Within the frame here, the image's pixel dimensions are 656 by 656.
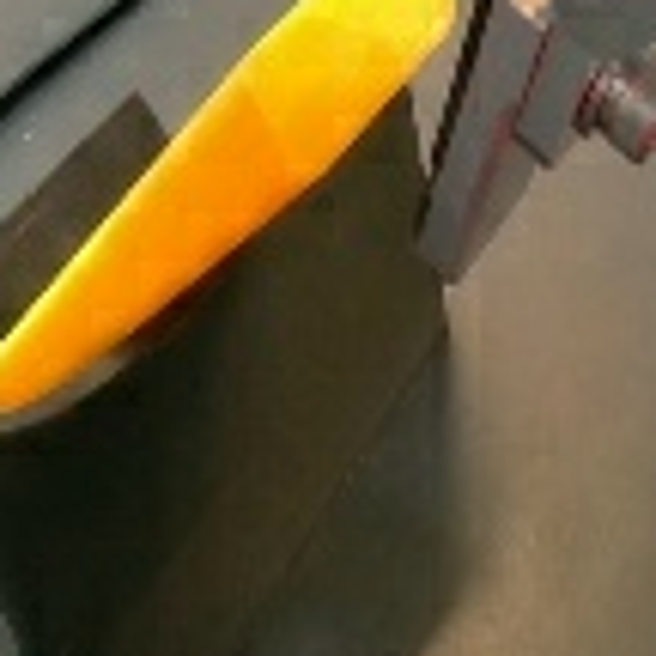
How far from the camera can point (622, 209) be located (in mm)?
258

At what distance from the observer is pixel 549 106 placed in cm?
10.8

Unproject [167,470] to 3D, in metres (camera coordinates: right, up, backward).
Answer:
(-0.029, -0.020, -0.175)

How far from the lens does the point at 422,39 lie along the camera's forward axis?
13.5cm

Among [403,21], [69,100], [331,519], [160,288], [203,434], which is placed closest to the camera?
[403,21]

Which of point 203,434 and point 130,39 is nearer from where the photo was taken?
point 203,434

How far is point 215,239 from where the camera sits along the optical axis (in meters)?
0.139

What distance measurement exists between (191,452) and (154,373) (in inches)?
0.68

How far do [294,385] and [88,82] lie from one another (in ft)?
0.743

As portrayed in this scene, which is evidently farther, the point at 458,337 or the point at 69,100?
the point at 69,100

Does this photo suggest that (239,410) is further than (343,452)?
No

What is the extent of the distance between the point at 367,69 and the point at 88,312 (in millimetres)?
60

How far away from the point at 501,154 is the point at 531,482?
4.15 inches

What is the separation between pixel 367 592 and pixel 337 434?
0.027 metres

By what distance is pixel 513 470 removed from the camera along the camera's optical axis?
214 millimetres

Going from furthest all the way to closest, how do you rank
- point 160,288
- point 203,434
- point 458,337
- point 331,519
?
point 458,337 > point 331,519 > point 203,434 > point 160,288

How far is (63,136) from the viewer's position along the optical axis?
364 millimetres

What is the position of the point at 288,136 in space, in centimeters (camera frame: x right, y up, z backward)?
(-0.5, 1.8, -12.0)

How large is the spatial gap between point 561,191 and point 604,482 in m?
0.080

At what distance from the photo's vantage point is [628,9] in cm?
9.8

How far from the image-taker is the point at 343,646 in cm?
19.6

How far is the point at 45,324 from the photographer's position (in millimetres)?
160

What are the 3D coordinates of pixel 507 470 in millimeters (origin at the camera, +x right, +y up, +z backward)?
(37, -22, -215)
